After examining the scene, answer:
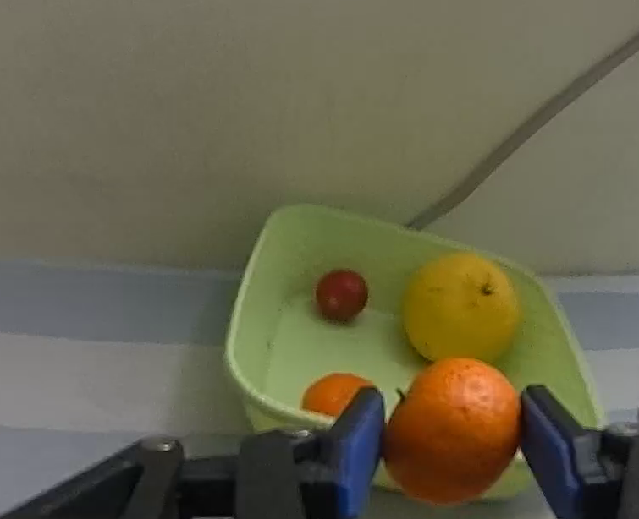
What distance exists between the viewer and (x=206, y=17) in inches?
11.45

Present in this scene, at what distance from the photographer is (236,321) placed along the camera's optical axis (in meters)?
0.266

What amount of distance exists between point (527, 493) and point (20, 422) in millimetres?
245

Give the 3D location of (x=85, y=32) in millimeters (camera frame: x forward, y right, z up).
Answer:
(278, -118, 107)

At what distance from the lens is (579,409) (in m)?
0.282

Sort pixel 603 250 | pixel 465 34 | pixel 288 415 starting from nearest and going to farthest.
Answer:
1. pixel 288 415
2. pixel 465 34
3. pixel 603 250

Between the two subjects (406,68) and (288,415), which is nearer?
(288,415)

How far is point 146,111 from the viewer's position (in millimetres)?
314

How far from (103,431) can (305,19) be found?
21.9 centimetres

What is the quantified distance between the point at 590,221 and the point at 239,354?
327mm

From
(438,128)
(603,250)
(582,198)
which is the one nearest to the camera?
(438,128)

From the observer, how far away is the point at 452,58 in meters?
0.342

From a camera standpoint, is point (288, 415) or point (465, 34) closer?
point (288, 415)

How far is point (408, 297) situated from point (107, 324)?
6.53 inches

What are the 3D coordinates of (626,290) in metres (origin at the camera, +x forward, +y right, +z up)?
(0.491, 0.260, -0.027)

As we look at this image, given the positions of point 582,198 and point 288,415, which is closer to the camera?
point 288,415

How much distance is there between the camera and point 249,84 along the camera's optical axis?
0.322m

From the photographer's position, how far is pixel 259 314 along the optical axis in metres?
0.310

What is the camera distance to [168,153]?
0.333 m

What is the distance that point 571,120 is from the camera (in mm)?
393

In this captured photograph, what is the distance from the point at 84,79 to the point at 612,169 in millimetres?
367

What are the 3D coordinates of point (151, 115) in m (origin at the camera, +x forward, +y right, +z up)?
(0.317, -0.090, 0.074)

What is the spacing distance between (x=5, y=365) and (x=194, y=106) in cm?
16.2
